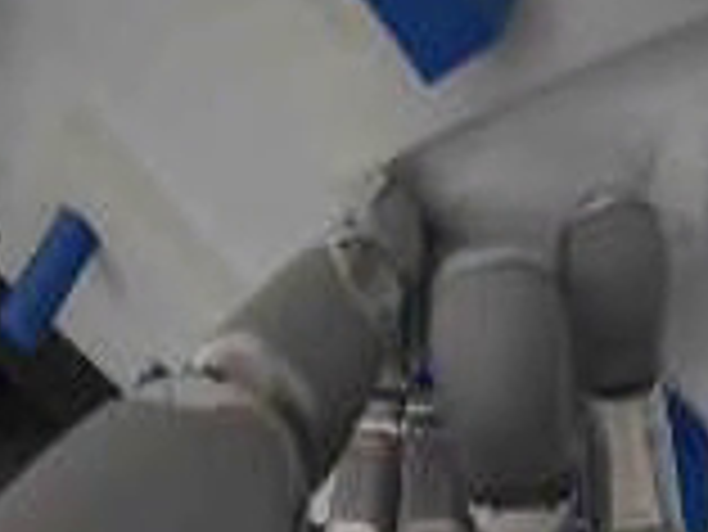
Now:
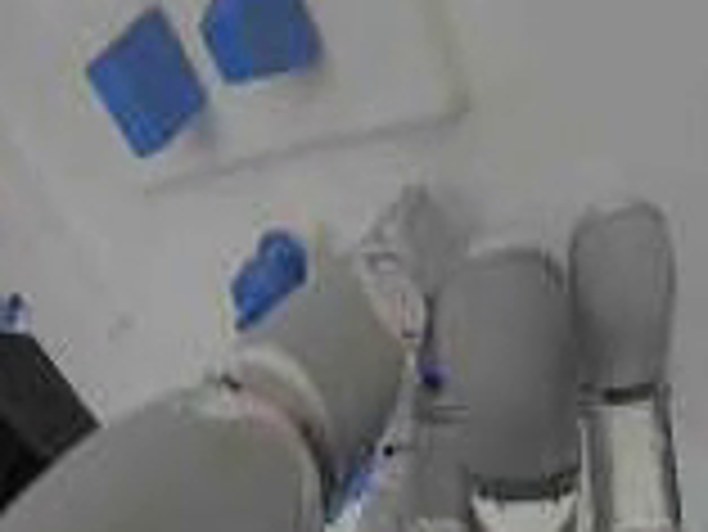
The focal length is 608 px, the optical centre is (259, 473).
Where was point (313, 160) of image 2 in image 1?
[685, 50]
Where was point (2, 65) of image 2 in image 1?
[112, 58]
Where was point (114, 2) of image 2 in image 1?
out of view
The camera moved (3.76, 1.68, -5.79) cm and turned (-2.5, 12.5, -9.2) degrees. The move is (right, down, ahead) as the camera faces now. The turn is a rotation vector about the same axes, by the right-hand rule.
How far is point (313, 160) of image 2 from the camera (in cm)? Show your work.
Match in image 1: (685, 50)
Lens distortion: too large to triangulate
Depth by eye ≈ 13.1 cm
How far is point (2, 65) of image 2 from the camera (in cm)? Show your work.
Match in image 1: (112, 58)
Lens distortion: too large to triangulate
Depth by eye ≈ 17.9 cm
